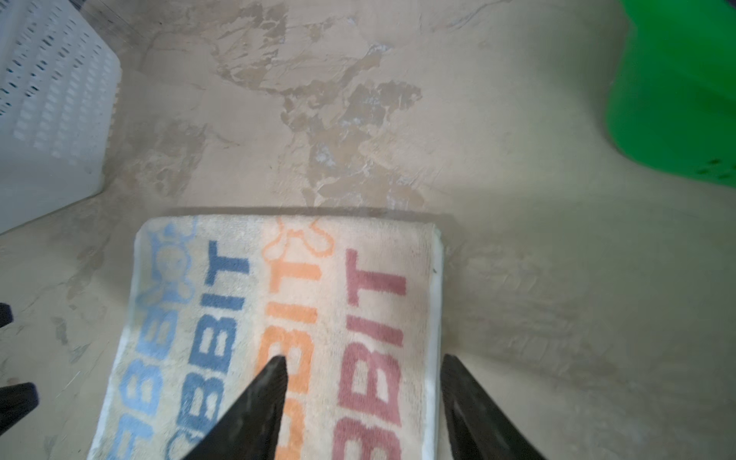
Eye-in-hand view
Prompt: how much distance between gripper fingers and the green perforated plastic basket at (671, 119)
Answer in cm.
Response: 15.2

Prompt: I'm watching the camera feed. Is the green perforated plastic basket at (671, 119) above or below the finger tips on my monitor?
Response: above

